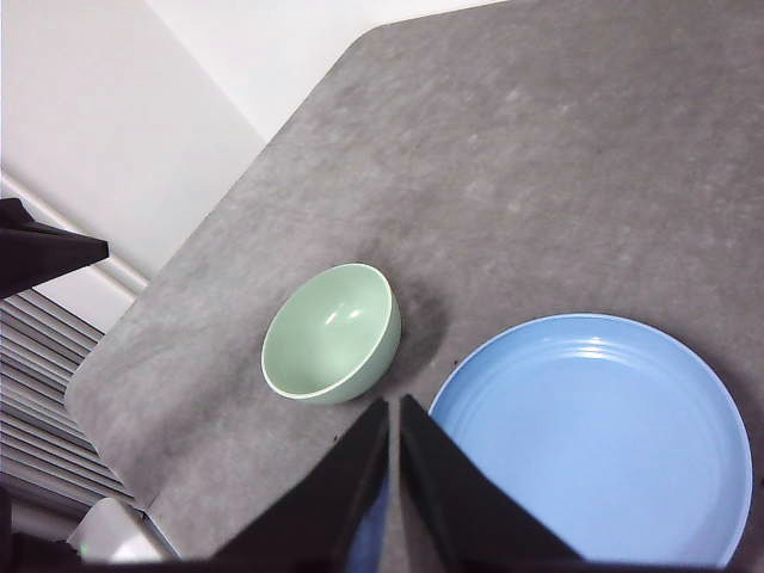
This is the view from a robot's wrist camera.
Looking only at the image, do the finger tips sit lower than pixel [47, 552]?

no

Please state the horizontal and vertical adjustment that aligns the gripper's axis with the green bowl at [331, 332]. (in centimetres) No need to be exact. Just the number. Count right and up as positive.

(-6, -17)

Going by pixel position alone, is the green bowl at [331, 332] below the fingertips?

no

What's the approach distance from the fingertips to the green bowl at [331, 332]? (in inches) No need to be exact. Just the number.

15

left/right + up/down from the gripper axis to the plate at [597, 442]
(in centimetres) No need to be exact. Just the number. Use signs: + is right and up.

(13, -15)

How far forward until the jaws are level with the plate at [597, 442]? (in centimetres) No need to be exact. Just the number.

18

